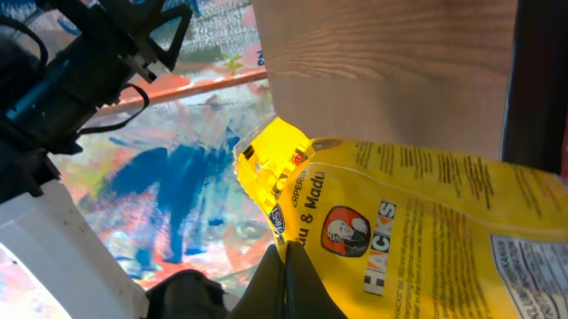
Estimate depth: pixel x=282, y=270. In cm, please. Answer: 7.5 cm
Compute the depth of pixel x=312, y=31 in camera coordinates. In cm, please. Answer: 50.9 cm
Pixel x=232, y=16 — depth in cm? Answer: 98.4 cm
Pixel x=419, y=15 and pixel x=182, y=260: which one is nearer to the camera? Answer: pixel x=419, y=15
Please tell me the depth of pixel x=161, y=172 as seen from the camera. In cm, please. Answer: 106.5 cm
